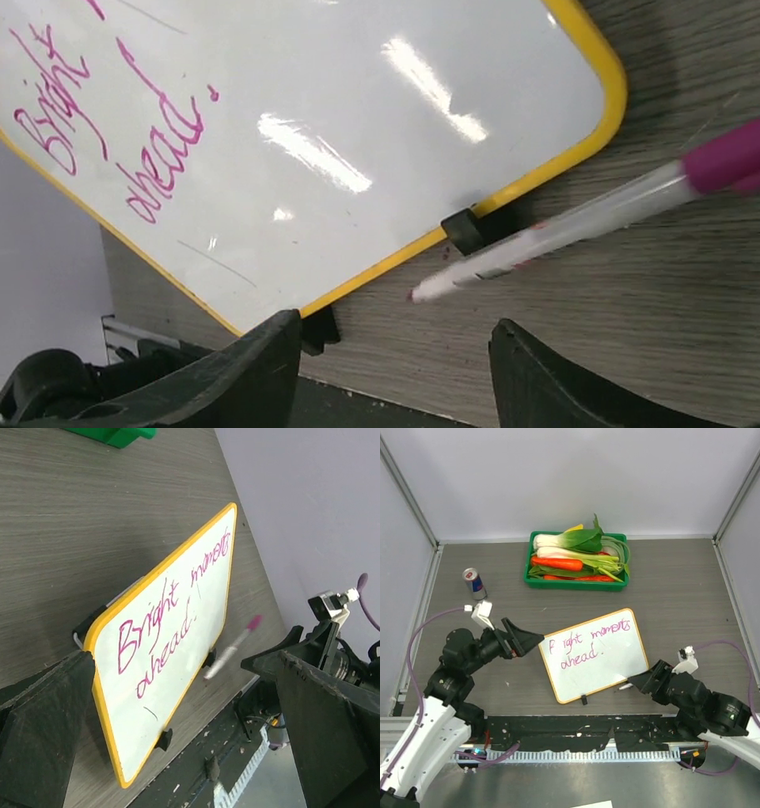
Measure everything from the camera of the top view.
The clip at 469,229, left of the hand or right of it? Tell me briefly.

Right, no doubt.

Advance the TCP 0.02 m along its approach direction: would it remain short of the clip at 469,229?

Yep

